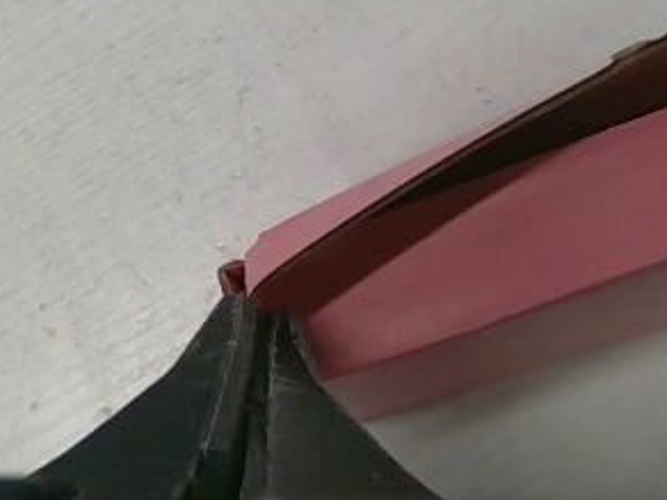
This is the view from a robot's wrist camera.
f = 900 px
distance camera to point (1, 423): 23 centimeters.
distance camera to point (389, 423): 22 centimeters.
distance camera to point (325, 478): 8 centimeters.
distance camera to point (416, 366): 15 centimeters.
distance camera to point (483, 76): 23 centimeters.
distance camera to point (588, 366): 22 centimeters.
